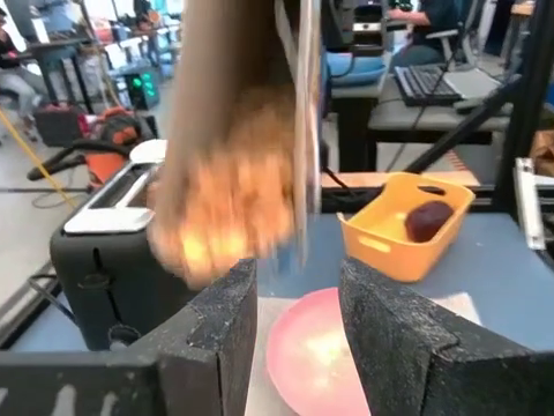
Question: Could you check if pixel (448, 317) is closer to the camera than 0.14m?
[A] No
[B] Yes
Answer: B

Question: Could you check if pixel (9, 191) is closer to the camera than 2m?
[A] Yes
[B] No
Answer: B

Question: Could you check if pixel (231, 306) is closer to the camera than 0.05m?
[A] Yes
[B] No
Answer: B

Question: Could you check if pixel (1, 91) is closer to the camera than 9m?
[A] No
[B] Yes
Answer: B

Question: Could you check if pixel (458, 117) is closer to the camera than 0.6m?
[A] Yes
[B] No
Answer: B

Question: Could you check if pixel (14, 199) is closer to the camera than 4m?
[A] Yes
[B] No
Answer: A

